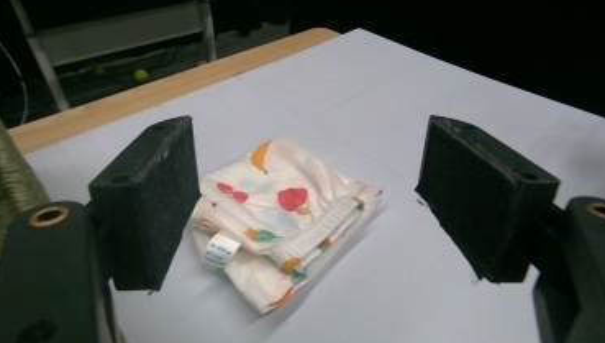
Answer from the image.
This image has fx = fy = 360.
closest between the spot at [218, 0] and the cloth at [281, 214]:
The cloth at [281, 214].
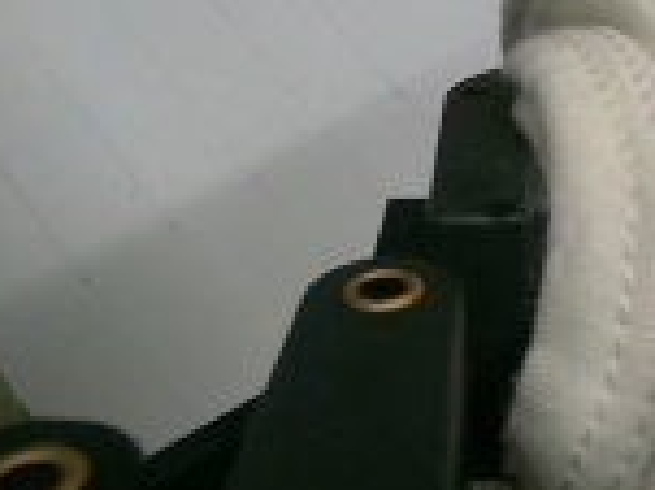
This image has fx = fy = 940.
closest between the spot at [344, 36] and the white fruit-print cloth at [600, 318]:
The white fruit-print cloth at [600, 318].
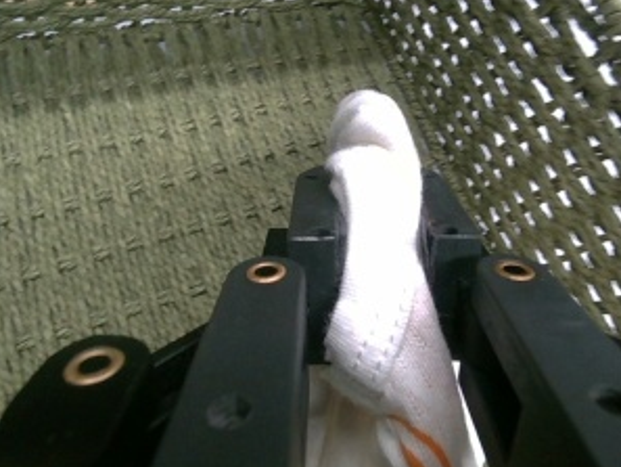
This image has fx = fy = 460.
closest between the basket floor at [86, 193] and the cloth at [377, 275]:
The cloth.
